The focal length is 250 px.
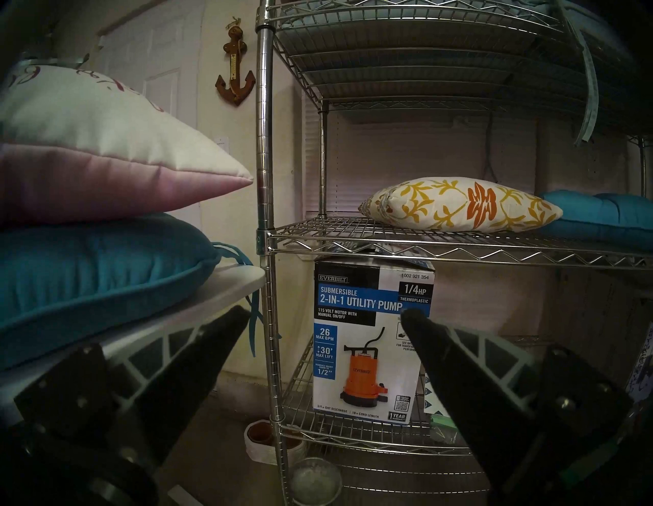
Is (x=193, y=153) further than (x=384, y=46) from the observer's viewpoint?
No

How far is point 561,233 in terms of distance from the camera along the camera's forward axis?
407mm

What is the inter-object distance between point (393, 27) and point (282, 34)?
0.20m

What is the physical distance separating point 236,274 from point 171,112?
3.392ft

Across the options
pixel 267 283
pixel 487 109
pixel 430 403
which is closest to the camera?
pixel 267 283

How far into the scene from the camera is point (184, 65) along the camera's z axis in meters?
0.91

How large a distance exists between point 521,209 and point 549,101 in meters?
0.45

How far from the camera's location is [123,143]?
0.14 meters

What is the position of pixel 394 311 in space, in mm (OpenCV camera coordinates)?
(119, 102, 414)

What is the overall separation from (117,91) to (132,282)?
147mm

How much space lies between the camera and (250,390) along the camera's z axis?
3.494 ft

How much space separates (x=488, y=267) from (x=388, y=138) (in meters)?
0.57

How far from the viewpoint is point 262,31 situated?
33.2 cm

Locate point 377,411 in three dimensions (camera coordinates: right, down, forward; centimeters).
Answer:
(10.6, 31.9, 46.3)

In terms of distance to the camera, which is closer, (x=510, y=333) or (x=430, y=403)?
(x=430, y=403)

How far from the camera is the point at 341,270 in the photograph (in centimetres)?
42.3

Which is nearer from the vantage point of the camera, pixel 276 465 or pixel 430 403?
pixel 430 403

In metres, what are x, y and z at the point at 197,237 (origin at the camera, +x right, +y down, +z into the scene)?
(-0.135, -0.015, 0.257)

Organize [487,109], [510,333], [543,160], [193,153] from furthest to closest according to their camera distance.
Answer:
1. [510,333]
2. [543,160]
3. [487,109]
4. [193,153]

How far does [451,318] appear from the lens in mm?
863

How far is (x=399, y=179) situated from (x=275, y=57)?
0.63m

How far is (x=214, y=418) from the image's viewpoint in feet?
3.57

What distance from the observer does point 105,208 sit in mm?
153
